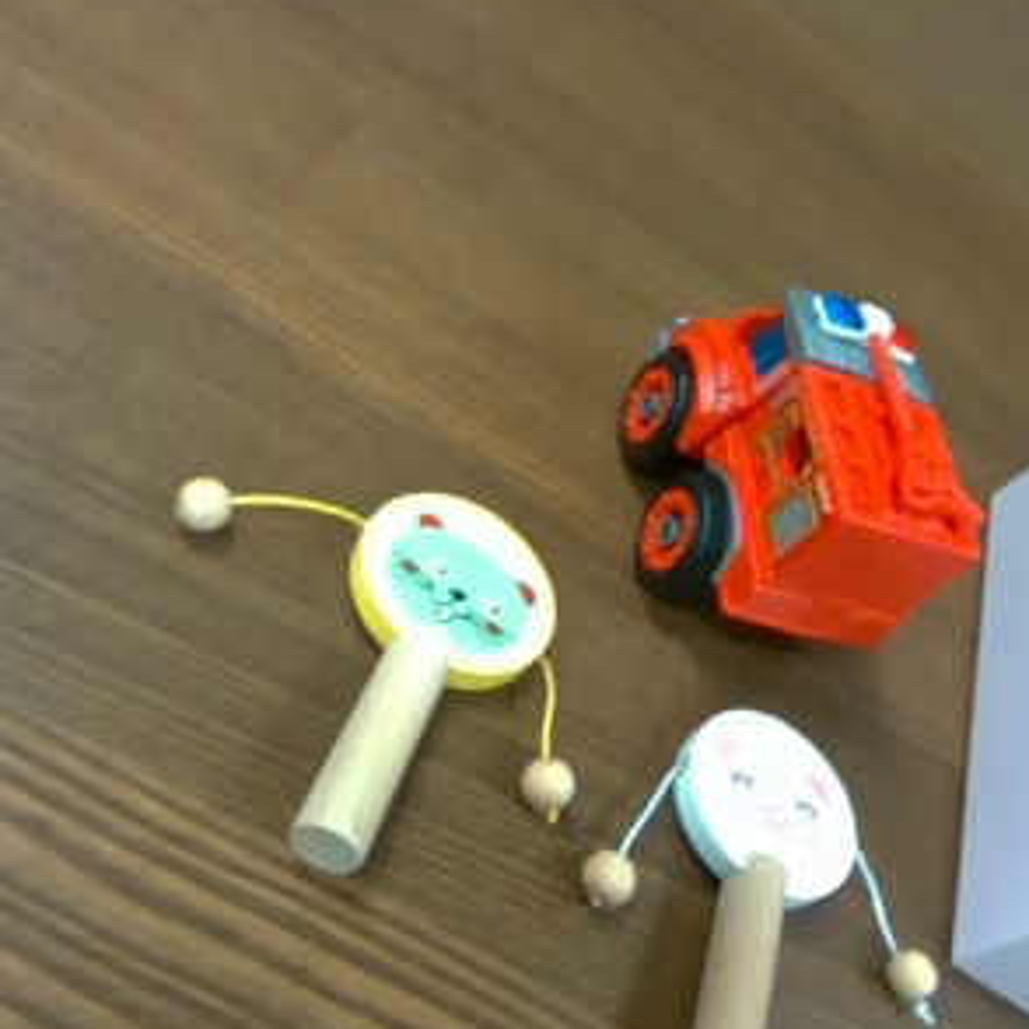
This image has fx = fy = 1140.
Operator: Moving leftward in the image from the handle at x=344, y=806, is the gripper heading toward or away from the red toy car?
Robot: Away from
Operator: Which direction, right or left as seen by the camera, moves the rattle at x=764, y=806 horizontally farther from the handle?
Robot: Right
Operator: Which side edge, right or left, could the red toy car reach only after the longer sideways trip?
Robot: Left
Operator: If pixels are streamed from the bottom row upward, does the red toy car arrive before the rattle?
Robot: No
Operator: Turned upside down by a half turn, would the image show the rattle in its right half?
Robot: No
